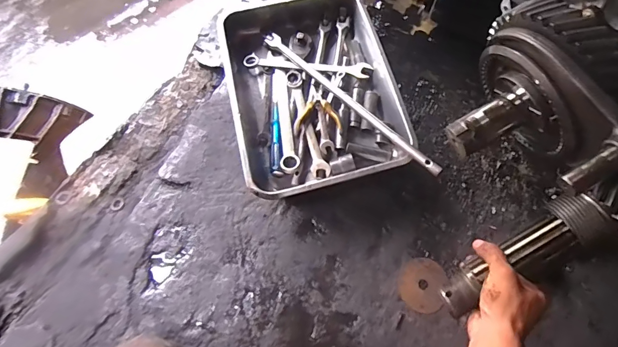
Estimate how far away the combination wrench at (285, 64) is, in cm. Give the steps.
Opposite edges: (242, 62), (373, 71)
Physical size across the view ≈ 26.0 cm
Size in pixels = √((373 - 242)² + (71 - 62)²) = 131 px
Focal length ≈ 380 px
Depth = focal length · physical size / size in pixels = 380 · 26.0 / 131 = 75.4 cm
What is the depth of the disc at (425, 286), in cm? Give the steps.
Opposite edges: (422, 257), (422, 314)
Physical size across the view ≈ 9.1 cm
Size in pixels = 314 - 257 = 57 px
Depth = focal length · physical size / size in pixels = 380 · 9.1 / 57 = 60.7 cm
